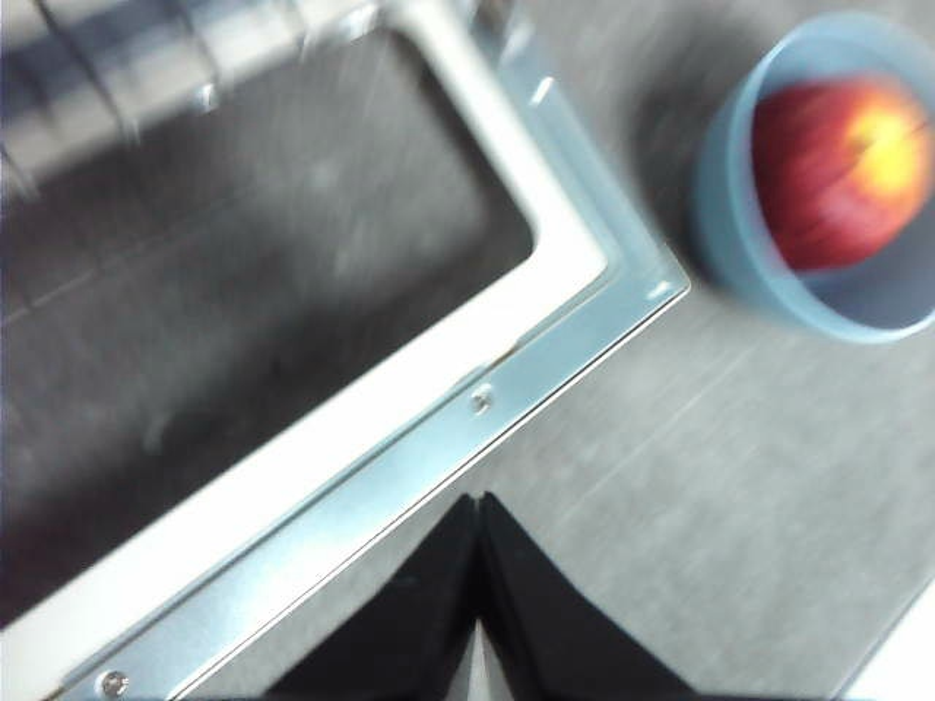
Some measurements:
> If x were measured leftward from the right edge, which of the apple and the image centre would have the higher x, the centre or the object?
the centre
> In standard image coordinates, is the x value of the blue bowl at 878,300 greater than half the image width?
yes
